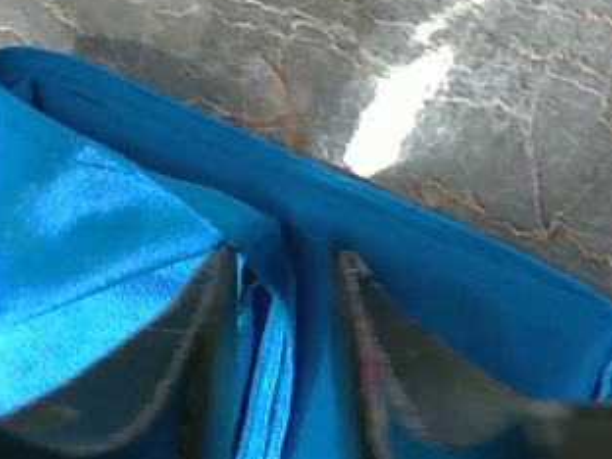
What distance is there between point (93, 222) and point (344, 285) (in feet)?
0.199

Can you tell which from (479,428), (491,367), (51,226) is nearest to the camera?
(479,428)

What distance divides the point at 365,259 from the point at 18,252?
0.084 m

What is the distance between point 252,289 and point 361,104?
45 millimetres

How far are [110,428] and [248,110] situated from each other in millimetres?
95

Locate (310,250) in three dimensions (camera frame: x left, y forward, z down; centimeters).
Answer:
(-0.1, 15.5, 0.4)

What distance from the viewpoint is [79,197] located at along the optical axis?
0.552 ft

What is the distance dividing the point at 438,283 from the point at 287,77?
50 mm

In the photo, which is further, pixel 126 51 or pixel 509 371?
pixel 126 51

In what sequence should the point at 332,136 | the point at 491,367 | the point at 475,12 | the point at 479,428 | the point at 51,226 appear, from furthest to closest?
the point at 51,226
the point at 332,136
the point at 475,12
the point at 491,367
the point at 479,428

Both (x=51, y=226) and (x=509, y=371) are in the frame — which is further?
(x=51, y=226)

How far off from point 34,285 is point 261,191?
0.063 metres

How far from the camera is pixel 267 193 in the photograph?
0.512 feet

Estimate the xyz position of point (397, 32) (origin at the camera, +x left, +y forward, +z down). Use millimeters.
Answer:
(-17, 137, -36)

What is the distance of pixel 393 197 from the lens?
0.147m

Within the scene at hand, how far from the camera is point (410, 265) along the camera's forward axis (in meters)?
0.146

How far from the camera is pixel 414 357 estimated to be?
0.325 feet

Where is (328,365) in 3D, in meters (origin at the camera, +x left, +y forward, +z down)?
(-0.005, 0.162, 0.028)

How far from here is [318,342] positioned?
0.531 ft

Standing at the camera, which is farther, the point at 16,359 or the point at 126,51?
the point at 16,359

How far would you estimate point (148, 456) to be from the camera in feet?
0.294

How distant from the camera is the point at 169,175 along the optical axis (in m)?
0.164

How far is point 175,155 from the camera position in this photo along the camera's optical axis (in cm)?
16.3
